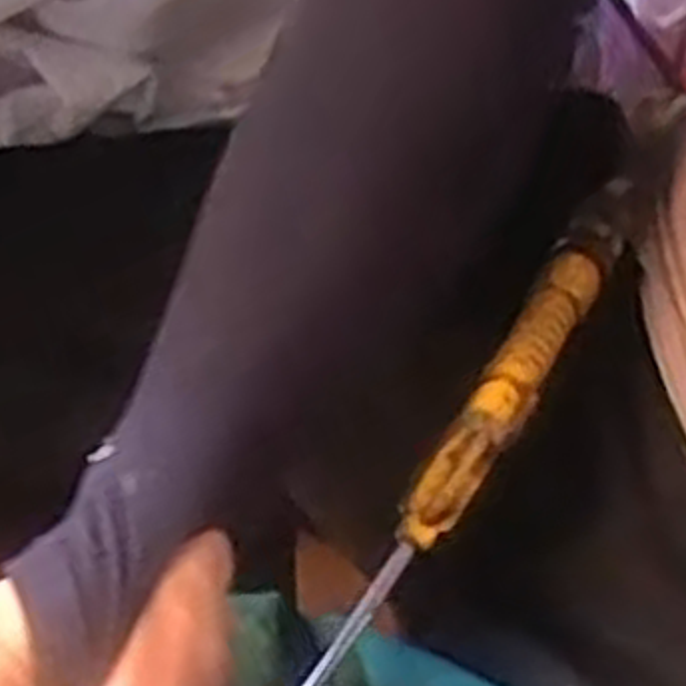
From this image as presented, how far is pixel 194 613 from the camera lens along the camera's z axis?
1.062 feet

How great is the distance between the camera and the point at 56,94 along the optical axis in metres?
0.491

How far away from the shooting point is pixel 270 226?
17.97 inches

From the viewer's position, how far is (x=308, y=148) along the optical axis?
1.485ft

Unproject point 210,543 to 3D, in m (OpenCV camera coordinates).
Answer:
(-0.033, 0.049, 0.339)

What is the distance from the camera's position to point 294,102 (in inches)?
17.58

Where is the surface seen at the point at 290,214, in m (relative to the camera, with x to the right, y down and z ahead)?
(-0.018, -0.041, 0.457)

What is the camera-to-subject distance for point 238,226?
0.453 meters

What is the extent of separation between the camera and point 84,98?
50.0 centimetres

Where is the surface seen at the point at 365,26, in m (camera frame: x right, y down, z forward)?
(0.006, -0.096, 0.444)

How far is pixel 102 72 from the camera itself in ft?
1.628

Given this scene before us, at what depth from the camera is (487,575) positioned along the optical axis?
481mm
